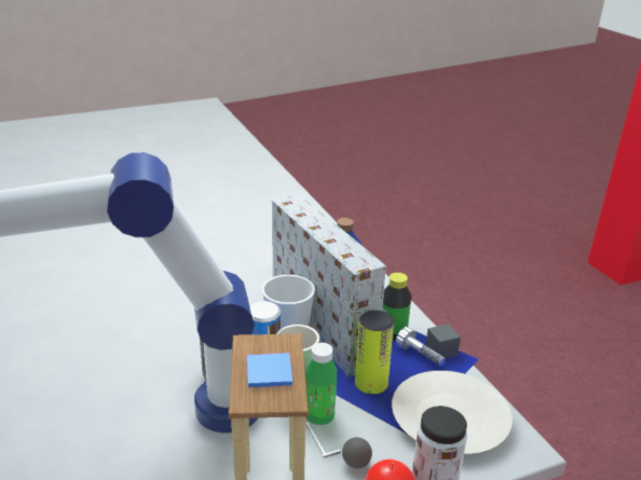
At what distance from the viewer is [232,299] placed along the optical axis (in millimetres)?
921

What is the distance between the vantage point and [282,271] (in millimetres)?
1281

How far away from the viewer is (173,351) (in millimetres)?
1180

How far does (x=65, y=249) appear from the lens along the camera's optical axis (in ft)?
4.827

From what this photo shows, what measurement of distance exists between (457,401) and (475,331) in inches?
49.69

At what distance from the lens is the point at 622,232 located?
2.531 metres

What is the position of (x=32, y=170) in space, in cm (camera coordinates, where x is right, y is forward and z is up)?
(-76.8, 182.6, 18.5)

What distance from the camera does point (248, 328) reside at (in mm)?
936

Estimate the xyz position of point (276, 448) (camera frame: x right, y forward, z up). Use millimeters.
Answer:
(-64, 992, -303)

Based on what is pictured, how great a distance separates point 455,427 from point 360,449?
144mm

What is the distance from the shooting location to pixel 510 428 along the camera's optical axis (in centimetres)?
101.4

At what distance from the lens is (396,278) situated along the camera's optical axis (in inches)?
46.59

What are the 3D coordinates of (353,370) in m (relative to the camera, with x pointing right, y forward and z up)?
(0.054, 1.130, -0.215)

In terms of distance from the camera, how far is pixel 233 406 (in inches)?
29.33

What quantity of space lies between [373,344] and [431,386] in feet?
0.449
